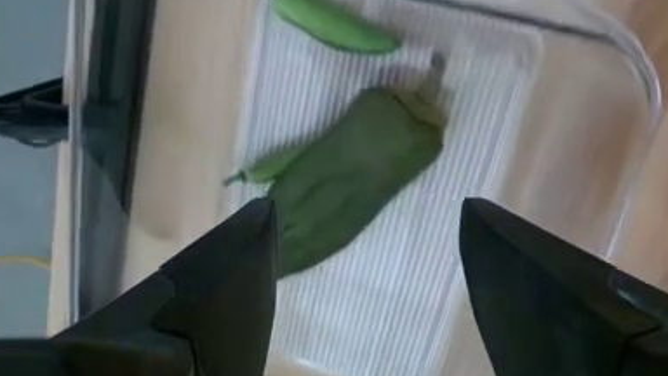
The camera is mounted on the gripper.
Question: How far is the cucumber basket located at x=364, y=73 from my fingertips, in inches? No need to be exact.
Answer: 6

